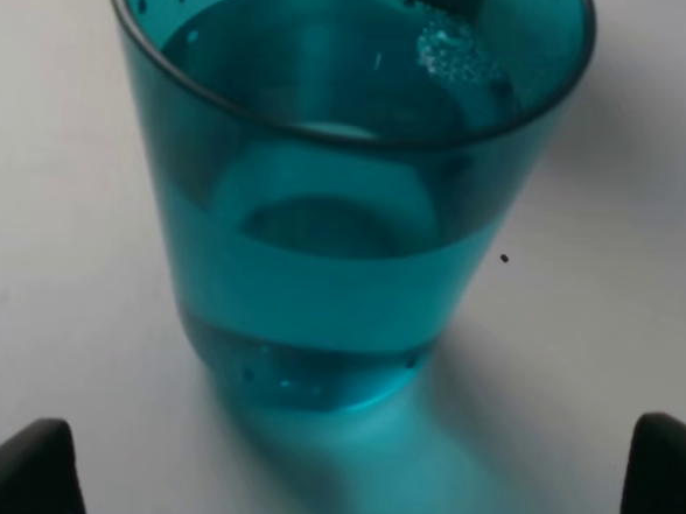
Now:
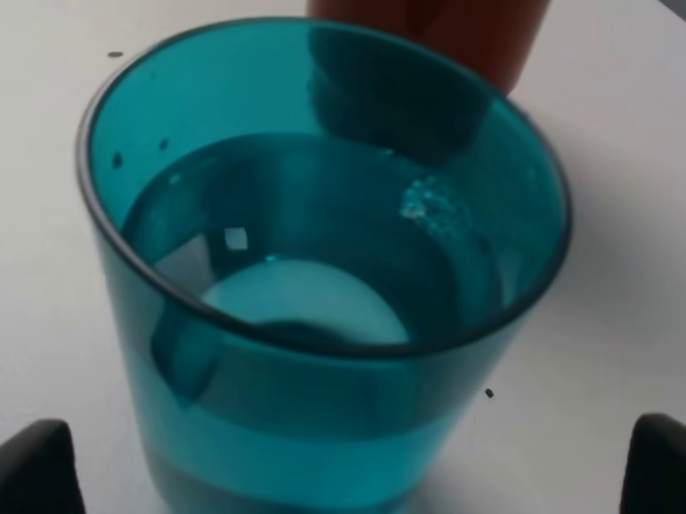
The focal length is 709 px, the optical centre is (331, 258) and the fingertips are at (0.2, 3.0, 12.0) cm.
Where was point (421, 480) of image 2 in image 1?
[445, 331]
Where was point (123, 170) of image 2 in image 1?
[148, 16]
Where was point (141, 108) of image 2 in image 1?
out of view
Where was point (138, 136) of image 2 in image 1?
out of view
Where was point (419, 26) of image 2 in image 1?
out of view
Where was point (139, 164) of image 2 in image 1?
[162, 14]
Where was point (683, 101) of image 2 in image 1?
out of view
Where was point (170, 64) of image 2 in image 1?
out of view
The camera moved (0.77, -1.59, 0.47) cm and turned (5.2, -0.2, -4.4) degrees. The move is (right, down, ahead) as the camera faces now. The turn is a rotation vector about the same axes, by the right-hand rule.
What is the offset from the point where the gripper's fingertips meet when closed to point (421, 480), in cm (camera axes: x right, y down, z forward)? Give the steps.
In image 1: (445, 331)
Lens distortion: small
Corrected for the turn = (445, 331) rotated by (-5.2, 0.2, 4.4) degrees = (441, 406)
Disparity in y = 406 - 480 = -74 px
Pixels from centre = 406 - 258 = 148 px
Depth = (focal length * move down - pixels from centre * move ahead) / disparity = (709 * (-1.59) - 148 * 0.47) / (-74) = (-1127.31 - 69.56) / (-74) = -1196.87 / (-74) = 16.2 cm
Right of the camera = (x - centre x) * depth / focal length = (421 - 331) * 16.2 / 709 = 2.1 cm
Down from the camera = (y - centre y) * depth / focal length = (480 - 258) * 16.2 / 709 = 5.1 cm
Offset = (right, down, depth) - fingertips = (2.1, 5.1, 16.2) - (0.2, 3.0, 12.0) = (1.9, 2.1, 4.2) cm
Would closing now pinch that exact spot? no
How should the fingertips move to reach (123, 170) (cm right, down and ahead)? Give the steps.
In image 1: (148, 16)
Lens distortion: small
Corrected for the turn = (148, 16) rotated by (-5.2, 0.2, 4.4) degrees = (172, 73)
Disparity in y = 73 - 170 = -97 px
Pixels from centre = 73 - 258 = -185 px
Depth = (focal length * move down - pixels from centre * move ahead) / disparity = (709 * (-1.59) - (-185) * 0.47) / (-97) = (-1127.31 - (-86.95)) / (-97) = -1040.36 / (-97) = 10.7 cm
Right of the camera = (x - centre x) * depth / focal length = (123 - 331) * 10.7 / 709 = -3.1 cm
Down from the camera = (y - centre y) * depth / focal length = (170 - 258) * 10.7 / 709 = -1.3 cm
Offset = (right, down, depth) - fingertips = (-3.1, -1.3, 10.7) - (0.2, 3.0, 12.0) = (-3.3, -4.3, -1.3) cm
Would closing now pinch that exact spot? no
